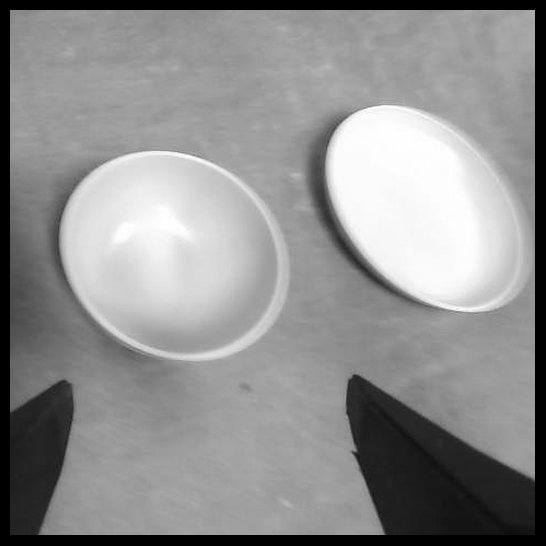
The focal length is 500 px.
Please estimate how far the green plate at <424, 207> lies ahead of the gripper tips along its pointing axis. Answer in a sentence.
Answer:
The remaining forward travel before the fingers are even with the green plate at <424, 207> is 33.7 cm.
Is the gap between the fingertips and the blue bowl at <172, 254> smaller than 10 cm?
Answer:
no
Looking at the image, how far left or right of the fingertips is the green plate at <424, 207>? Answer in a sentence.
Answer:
The side-to-side move that centers the gripper on the green plate at <424, 207> is 19.1 cm to the right.
